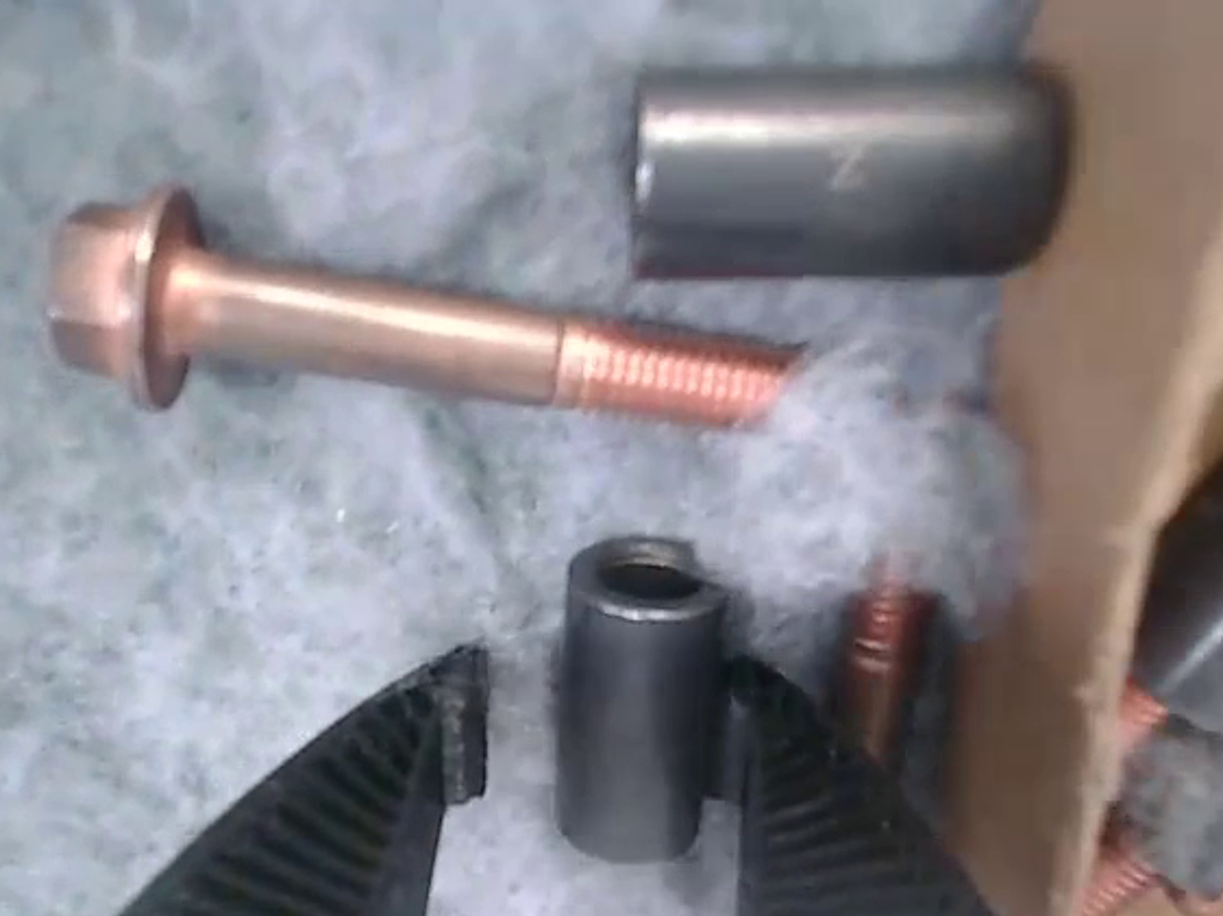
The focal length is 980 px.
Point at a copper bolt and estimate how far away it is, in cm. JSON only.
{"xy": [410, 327], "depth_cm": 9.7}
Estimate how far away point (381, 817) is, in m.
0.097
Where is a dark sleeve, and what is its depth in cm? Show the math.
Position in the image: (636, 697)
Edges: (645, 536), (645, 860)
Apparent size = 860 - 536 = 324 px
Real size ≈ 3.8 cm
Distance from the camera = focal length * real size / apparent size = 980 * 3.8 / 324 = 11.5 cm
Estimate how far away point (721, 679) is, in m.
0.116
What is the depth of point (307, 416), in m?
0.109
